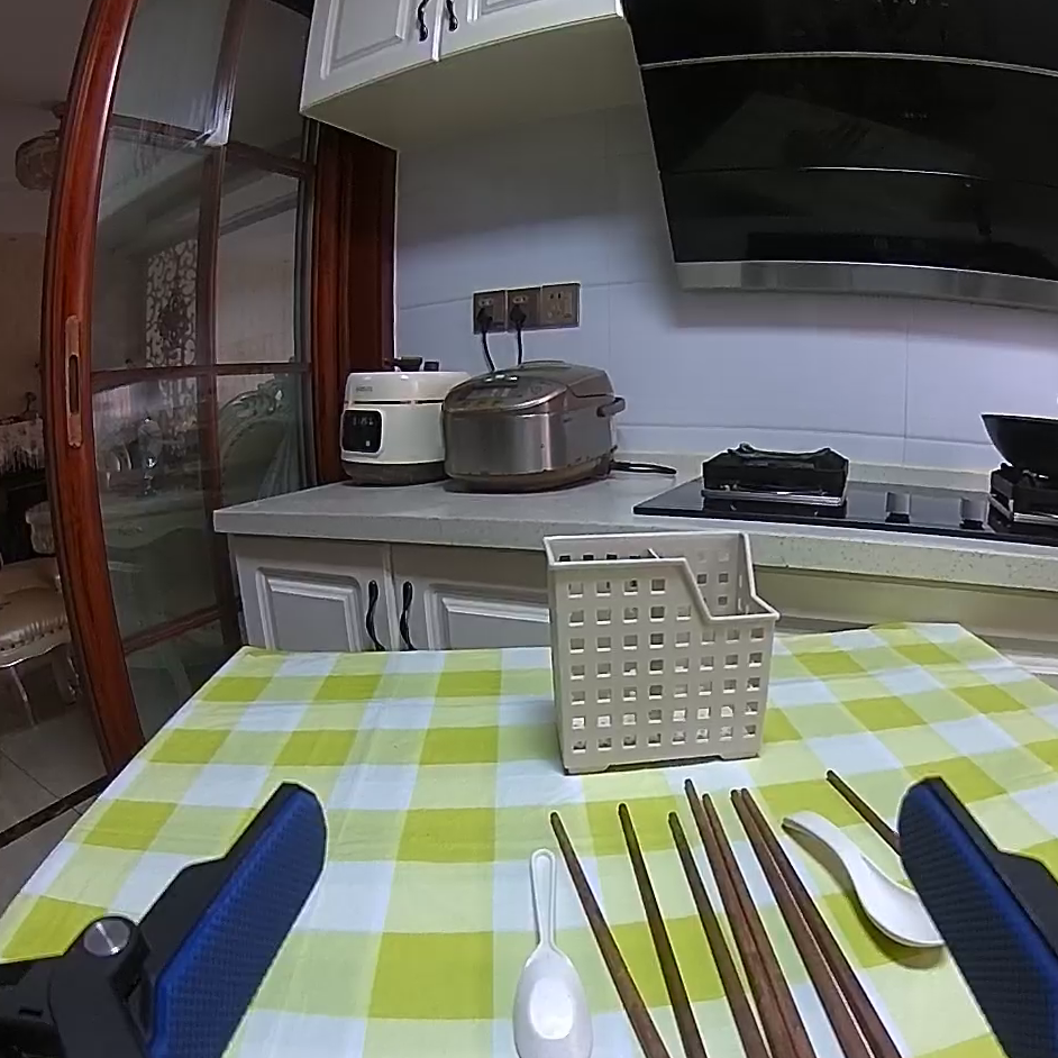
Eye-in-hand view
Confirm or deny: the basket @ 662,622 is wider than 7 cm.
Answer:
Yes
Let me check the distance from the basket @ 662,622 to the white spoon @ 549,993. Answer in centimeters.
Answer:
24.2 cm
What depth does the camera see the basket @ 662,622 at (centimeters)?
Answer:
43.5 cm
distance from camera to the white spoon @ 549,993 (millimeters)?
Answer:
251 mm
